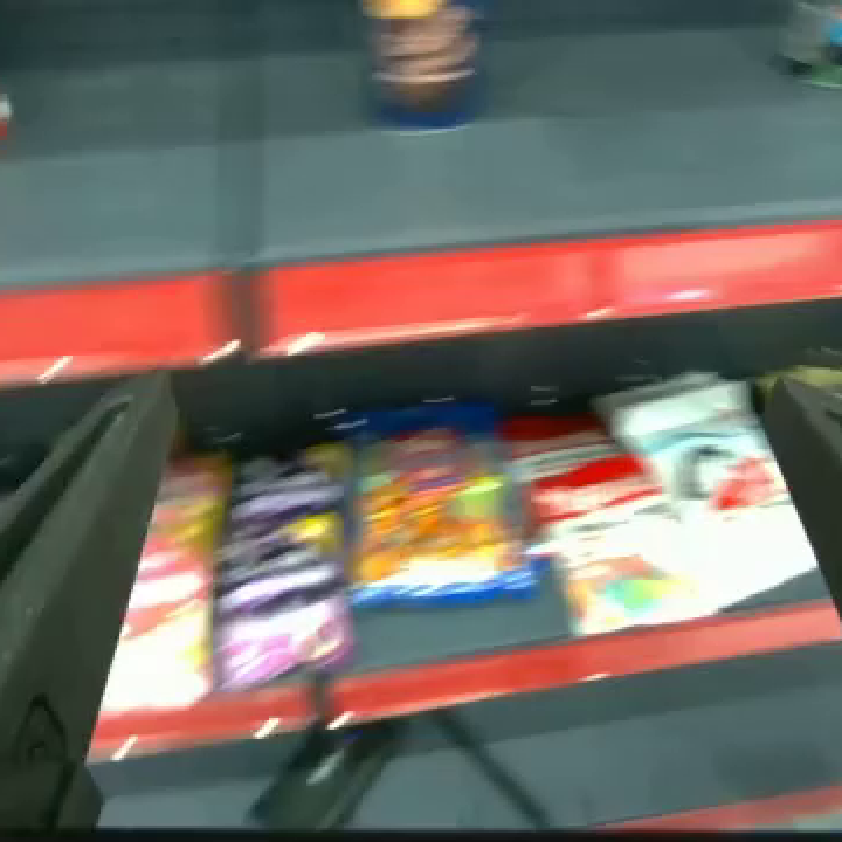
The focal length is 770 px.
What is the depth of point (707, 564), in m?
0.695
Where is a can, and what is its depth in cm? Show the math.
Pixel: (447, 61)
Edge pixels: (373, 65), (480, 65)
Size in the image = 480 - 373 = 107 px
Actual size: about 6.5 cm
Depth = focal length * actual size / size in the image = 770 * 6.5 / 107 = 46.8 cm
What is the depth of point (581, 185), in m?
0.416
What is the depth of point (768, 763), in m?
0.957
